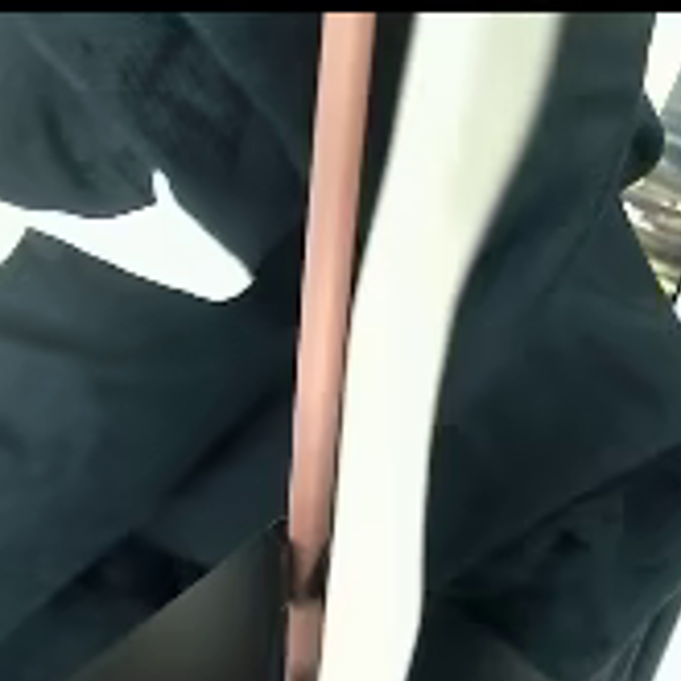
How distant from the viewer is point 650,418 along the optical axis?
0.280 m

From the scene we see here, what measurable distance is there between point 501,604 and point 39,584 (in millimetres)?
139

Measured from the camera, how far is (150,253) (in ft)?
0.890

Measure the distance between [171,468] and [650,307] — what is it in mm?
146

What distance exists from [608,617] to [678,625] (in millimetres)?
55

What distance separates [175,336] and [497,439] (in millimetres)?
95

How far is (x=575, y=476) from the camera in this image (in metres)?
0.279

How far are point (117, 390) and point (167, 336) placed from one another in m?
0.020

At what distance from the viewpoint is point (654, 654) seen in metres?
0.339

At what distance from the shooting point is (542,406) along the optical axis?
11.10 inches

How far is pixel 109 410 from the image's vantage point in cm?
27.1

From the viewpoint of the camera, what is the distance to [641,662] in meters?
0.339

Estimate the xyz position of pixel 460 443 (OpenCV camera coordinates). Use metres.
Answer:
(0.034, 0.030, 0.285)

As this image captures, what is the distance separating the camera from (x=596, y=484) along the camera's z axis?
0.280m

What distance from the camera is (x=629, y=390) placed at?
281mm

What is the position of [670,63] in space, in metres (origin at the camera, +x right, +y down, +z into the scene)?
(0.119, -0.100, 0.369)

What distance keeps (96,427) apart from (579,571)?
14.7 centimetres

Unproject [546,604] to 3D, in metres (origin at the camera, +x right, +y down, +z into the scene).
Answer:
(0.063, 0.081, 0.303)
